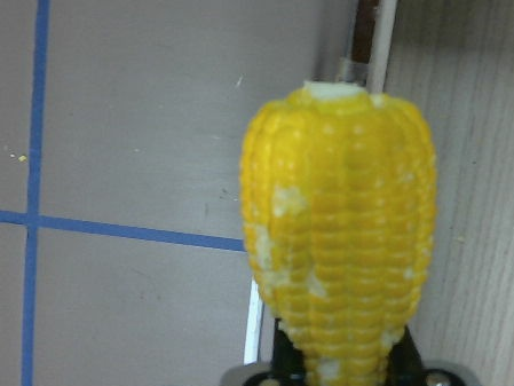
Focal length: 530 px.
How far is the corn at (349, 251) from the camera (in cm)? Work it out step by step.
Physical size ≈ 4.6 cm
Edge pixels: (246, 251), (432, 251)
Size in the image = 432 - 246 = 186 px
Distance from the camera = focal length · physical size / size in the image = 530 · 4.6 / 186 = 13.1 cm
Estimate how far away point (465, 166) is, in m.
0.33
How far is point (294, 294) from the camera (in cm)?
12.5
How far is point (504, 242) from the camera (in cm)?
33.0
